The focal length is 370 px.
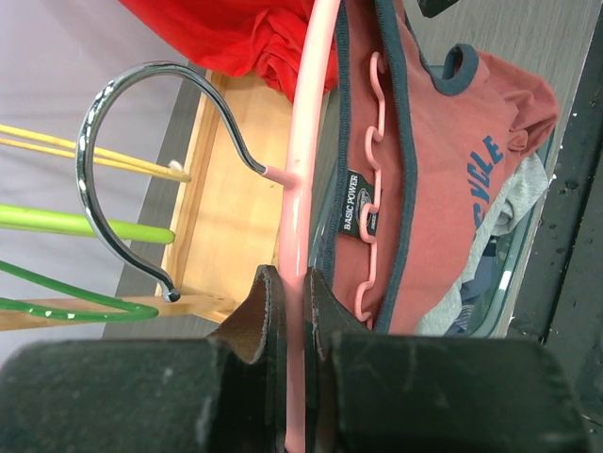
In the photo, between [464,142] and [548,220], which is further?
[548,220]

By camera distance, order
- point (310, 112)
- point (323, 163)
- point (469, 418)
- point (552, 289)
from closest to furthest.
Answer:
point (469, 418) → point (310, 112) → point (552, 289) → point (323, 163)

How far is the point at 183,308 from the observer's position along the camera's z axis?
1.733 ft

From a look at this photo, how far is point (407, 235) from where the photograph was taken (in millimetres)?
244

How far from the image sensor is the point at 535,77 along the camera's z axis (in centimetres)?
40.1

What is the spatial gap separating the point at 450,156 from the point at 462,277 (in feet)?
0.53

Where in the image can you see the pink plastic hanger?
(306, 142)

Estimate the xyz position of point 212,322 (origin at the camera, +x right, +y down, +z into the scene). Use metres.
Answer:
(-0.162, 0.168, 0.665)

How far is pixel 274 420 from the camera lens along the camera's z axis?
0.213 feet

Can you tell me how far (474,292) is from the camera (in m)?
0.43

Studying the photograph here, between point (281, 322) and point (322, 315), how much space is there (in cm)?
1.0

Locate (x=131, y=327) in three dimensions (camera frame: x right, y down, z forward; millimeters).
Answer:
(-345, 199, 743)

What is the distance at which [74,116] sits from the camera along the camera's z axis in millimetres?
620

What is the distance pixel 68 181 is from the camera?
638 mm

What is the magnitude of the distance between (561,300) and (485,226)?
0.16 m

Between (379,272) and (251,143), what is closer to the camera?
(379,272)

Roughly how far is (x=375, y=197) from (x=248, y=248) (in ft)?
1.46

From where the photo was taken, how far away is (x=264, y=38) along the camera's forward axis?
1.931 feet
